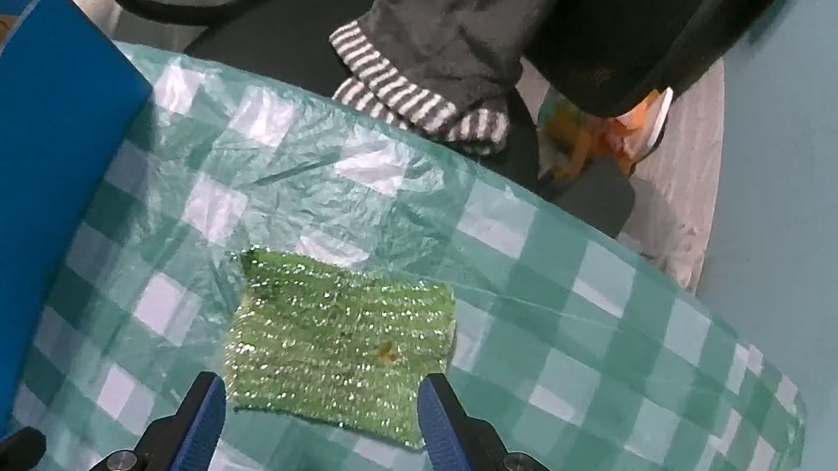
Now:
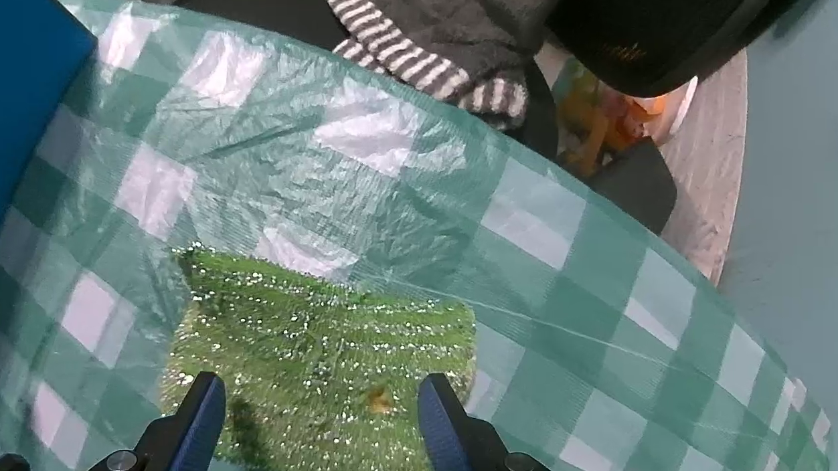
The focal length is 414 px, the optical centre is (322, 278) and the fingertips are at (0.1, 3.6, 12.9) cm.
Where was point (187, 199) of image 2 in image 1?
[240, 216]
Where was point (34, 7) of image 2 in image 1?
[102, 58]
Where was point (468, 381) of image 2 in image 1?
[450, 337]
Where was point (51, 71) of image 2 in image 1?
[113, 111]
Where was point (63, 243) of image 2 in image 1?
[135, 251]
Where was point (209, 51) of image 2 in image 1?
[250, 102]
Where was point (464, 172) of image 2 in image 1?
[442, 192]
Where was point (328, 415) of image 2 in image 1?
[351, 365]
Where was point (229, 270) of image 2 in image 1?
[280, 263]
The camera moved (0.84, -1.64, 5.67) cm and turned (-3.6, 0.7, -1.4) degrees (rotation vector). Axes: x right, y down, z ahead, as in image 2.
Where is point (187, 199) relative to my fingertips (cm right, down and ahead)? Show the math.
In image 1: (240, 216)
Lens distortion: too large to triangulate
Depth ≈ 15.5 cm
Right of the camera ≈ -5.3 cm
Down from the camera ≈ -3.1 cm
From the fingertips = (right, down, depth) - fingertips = (-5.3, -3.1, 15.5) - (0.1, 3.6, 12.9) = (-5.4, -6.7, 2.6) cm
Between the fingers? no
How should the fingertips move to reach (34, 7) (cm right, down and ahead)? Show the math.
In image 1: (102, 58)
Lens distortion: too large to triangulate
Depth ≈ 12.1 cm
Right of the camera ≈ -13.0 cm
Down from the camera ≈ -12.2 cm
From the fingertips = (right, down, depth) - fingertips = (-13.0, -12.2, 12.1) - (0.1, 3.6, 12.9) = (-13.1, -15.8, -0.8) cm
Between the fingers? no
